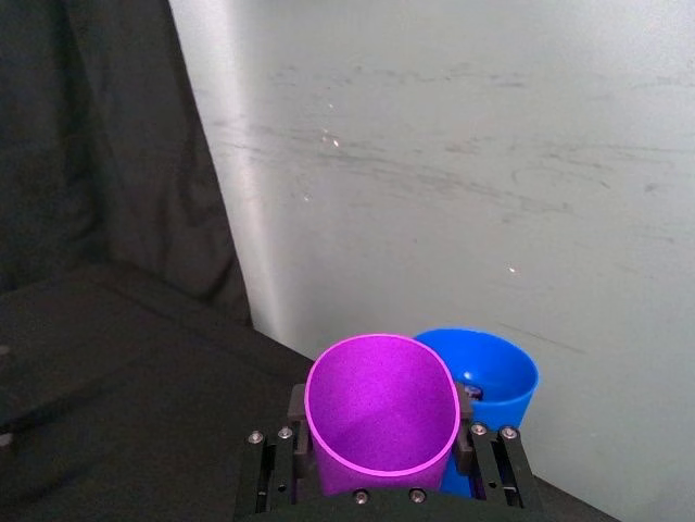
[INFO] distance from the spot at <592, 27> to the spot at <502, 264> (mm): 293
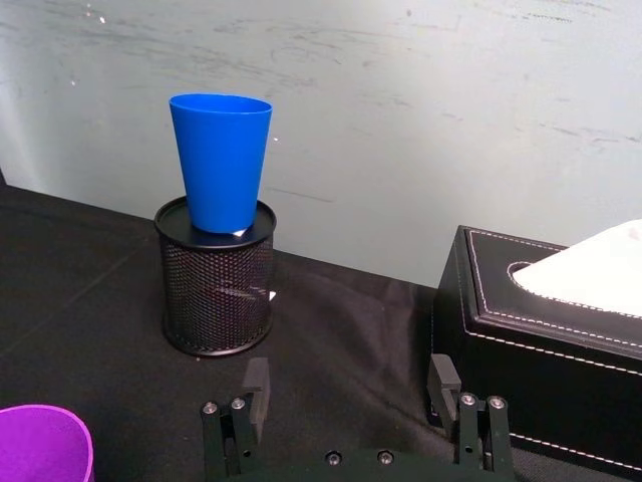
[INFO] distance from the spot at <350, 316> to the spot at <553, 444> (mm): 171
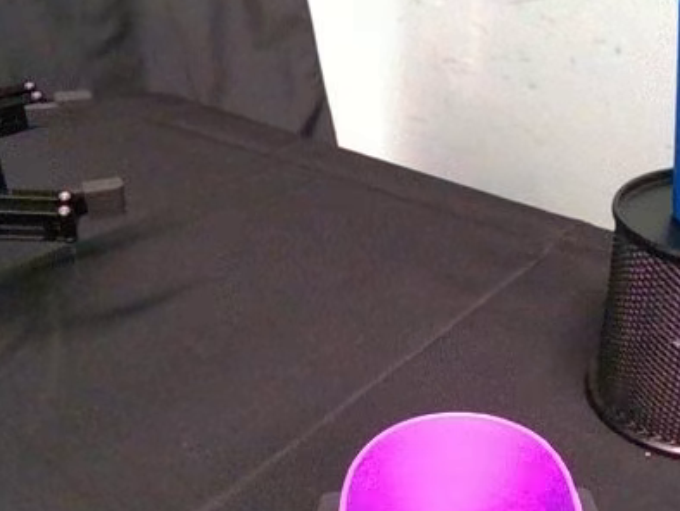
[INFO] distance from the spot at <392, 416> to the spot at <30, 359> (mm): 209
